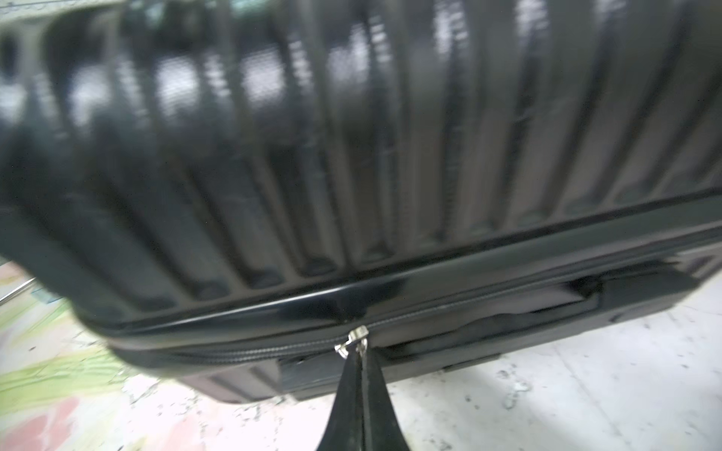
**For this image, is the camera closer to the surface at [412, 29] or not, when compared with the surface at [474, 429]? Yes or no?**
Yes.

**Which one is closer up, the surface at [421, 159] or the surface at [619, 253]?**
The surface at [421, 159].

**Report the depth difference of the surface at [617, 352] with respect to the surface at [132, 220].**
4.6 inches.

**From where this photo was taken, how far away is the surface at [606, 351]?**
7.3 inches.

**Roughly how far is the surface at [412, 29] from the surface at [619, 253] in the actual scene?**
4.4 inches.

**Quick check: how far is the surface at [606, 351] from the surface at [421, 159]?**
8.9 inches.

